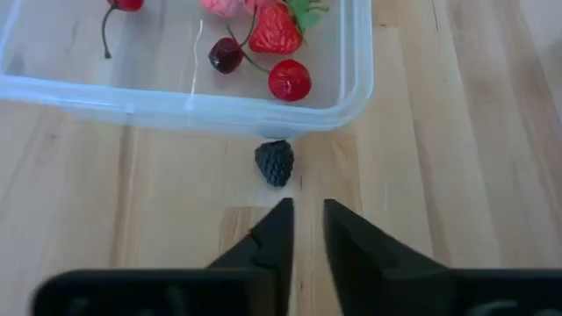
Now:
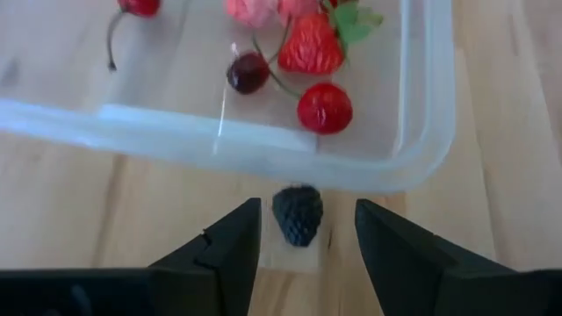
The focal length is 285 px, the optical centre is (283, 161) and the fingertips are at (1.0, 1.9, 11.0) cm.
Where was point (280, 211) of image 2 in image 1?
[262, 160]
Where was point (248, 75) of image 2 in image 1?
[227, 57]
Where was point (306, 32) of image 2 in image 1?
[270, 20]
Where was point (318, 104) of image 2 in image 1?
[284, 76]
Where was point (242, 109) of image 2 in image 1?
[223, 85]
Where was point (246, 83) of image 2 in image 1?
[225, 64]
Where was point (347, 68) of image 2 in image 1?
[305, 48]
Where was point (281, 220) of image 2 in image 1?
[263, 167]
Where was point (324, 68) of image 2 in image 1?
[287, 48]
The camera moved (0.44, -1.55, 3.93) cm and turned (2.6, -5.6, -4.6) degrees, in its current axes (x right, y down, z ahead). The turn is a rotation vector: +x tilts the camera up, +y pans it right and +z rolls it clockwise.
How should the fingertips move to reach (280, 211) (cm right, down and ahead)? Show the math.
In image 1: (262, 160)
Lens distortion: small
Corrected for the turn = (262, 160) rotated by (-2.6, 5.6, 4.6) degrees = (289, 172)
Disparity in y = 172 - 211 = -39 px
Pixels from centre = 172 - 161 = 11 px
Depth = (focal length * move down - pixels from centre * move ahead) / disparity = (285 * (-1.55) - 11 * 3.93) / (-39) = (-441.75 - 43.23) / (-39) = -484.98 / (-39) = 12.4 cm
Right of the camera = (x - centre x) * depth / focal length = (280 - 283) * 12.4 / 285 = -0.1 cm
Down from the camera = (y - centre y) * depth / focal length = (211 - 161) * 12.4 / 285 = 2.2 cm
Offset = (right, down, depth) - fingertips = (-0.1, 2.2, 12.4) - (1.0, 1.9, 11.0) = (-1.1, 0.3, 1.4) cm
Would closing now pinch that exact spot? maybe
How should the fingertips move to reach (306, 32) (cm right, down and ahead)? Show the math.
In image 1: (270, 20)
Lens distortion: small
Corrected for the turn = (270, 20) rotated by (-2.6, 5.6, 4.6) degrees = (308, 36)
Disparity in y = 36 - 32 = 4 px, too small to triangulate
Estimated depth: about 14.7 cm
Right of the camera = (x - centre x) * depth / focal length = (306 - 283) * 14.7 / 285 = 1.2 cm
Down from the camera = (y - centre y) * depth / focal length = (32 - 161) * 14.7 / 285 = -6.7 cm
Offset = (right, down, depth) - fingertips = (1.2, -6.7, 14.7) - (1.0, 1.9, 11.0) = (0.2, -8.6, 3.7) cm
Would closing now pinch that exact spot? no
